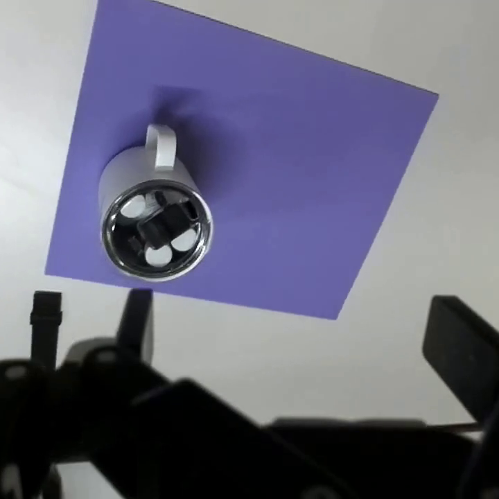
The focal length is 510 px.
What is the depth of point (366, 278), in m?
0.573
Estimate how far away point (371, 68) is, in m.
0.464
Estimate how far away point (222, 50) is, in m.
0.430
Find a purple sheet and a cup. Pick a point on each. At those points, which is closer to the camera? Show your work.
Purple sheet: at (305, 173), depth: about 49.8 cm
Cup: at (121, 170), depth: about 40.7 cm
Comparison: 40.7 < 49.8
Closer to the camera: cup
